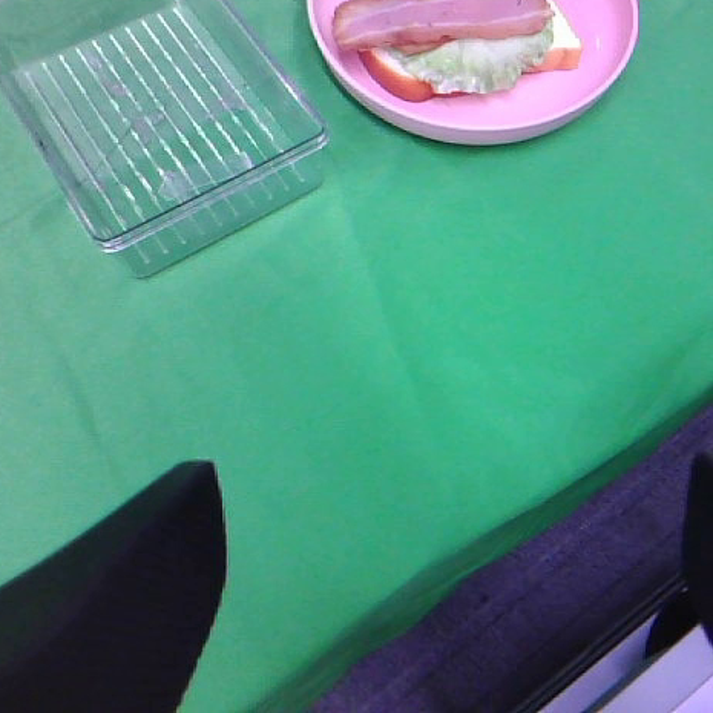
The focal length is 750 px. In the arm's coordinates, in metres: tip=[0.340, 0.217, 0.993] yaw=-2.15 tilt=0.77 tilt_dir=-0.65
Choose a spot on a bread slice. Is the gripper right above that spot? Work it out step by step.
Bread slice: pixel (382, 65)
Going straight down, the gripper lands at: (402, 592)
Offset right in the image ≈ -0.022 m
Offset up in the image ≈ 0.304 m
Image right, in the arm's axes = (cos(yaw), sin(yaw)) = (cos(-2.15), sin(-2.15)) = (-0.547, -0.837)
Image up, in the arm's axes = (-sin(yaw), cos(yaw)) = (0.837, -0.547)
Move = offset right * image right + offset up * image up = -0.022 * (-0.547, -0.837) + 0.304 * (0.837, -0.547) = (0.266, -0.148) m
Target = tip + move = (0.340, 0.217) + (0.266, -0.148) = (0.606, 0.069) m
Distance to move = sqrt(0.266^2 + (-0.148)^2) = 0.304 m
Lined up (within 0.02 m)? 0.304 >= 0.02, so no
